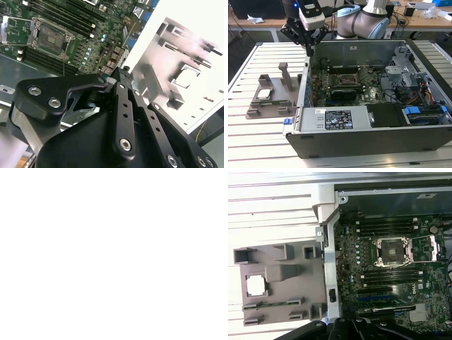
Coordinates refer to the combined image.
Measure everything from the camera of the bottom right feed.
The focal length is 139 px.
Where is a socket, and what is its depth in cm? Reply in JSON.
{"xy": [392, 252], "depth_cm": 35.8}
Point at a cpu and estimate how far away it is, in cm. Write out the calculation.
Location: (256, 286)
Edges: (255, 275), (257, 295)
Size in the image = √((257 − 255)² + (295 − 275)²) = 20 px
Actual size ≈ 5.1 cm
Distance = focal length × actual size ÷ size in the image = 139 × 5.1 ÷ 20 = 35.4 cm
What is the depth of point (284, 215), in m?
0.38
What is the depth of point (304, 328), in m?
0.10
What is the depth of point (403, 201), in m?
0.28
